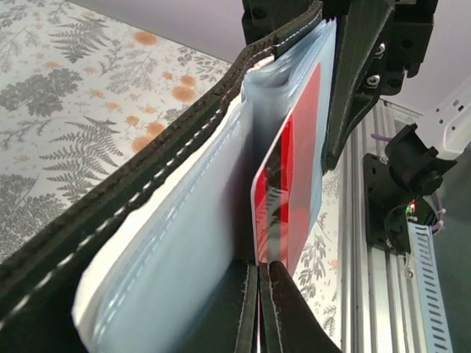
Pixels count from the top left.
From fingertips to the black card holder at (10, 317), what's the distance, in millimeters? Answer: About 64 millimeters straight-line.
